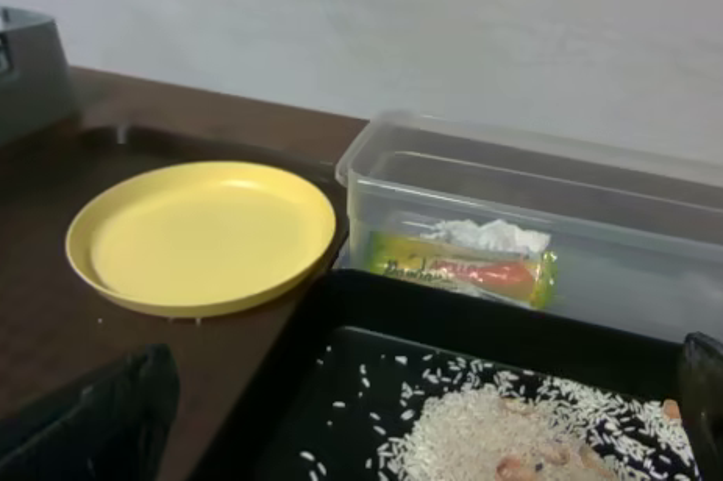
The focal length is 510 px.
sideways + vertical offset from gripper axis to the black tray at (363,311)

3.5cm to the left and 12.8cm down

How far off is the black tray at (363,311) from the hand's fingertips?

23.2cm

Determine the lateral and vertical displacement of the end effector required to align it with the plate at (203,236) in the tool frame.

16.5cm to the left and 11.7cm down

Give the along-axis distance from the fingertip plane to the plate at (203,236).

26.8cm

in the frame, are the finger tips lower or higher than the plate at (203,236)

Lower

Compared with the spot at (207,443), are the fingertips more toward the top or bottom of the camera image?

Top

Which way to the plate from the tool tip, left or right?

Left

